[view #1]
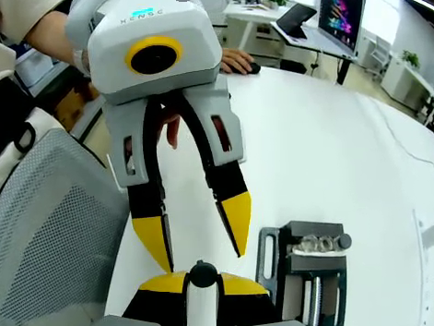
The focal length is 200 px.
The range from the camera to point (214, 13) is 326.7cm.
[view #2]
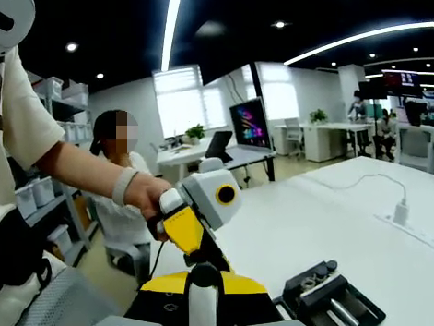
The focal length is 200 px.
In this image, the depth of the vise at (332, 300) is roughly 17.9cm.
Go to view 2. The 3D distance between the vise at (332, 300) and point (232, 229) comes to 33.0cm.
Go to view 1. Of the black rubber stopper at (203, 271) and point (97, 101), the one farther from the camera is point (97, 101).
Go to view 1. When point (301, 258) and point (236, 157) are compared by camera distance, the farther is point (301, 258).
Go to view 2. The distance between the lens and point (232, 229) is 48.6cm.
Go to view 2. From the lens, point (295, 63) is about 488.2cm away.
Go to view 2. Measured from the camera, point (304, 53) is 403.4cm away.
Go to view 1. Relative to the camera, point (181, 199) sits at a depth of 27.0cm.
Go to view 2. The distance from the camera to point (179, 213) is 16.9cm.
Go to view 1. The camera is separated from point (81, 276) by 19.6cm.
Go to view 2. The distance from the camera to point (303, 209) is 52.4cm.
